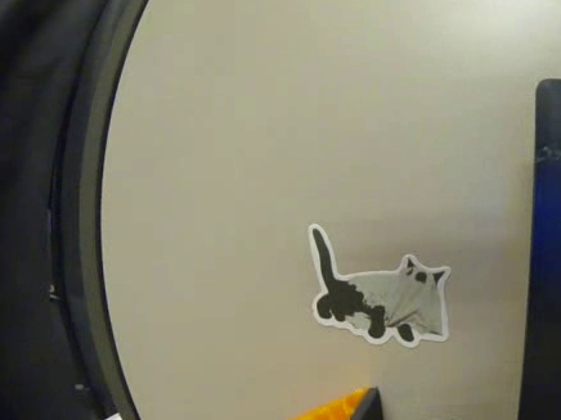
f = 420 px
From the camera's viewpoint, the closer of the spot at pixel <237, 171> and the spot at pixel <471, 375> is the spot at pixel <471, 375>.
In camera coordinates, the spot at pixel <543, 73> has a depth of 113 mm.
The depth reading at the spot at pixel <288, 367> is 159 mm.
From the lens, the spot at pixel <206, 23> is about 183 mm away.
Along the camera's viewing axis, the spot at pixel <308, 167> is 153 mm out.
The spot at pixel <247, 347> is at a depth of 168 mm.
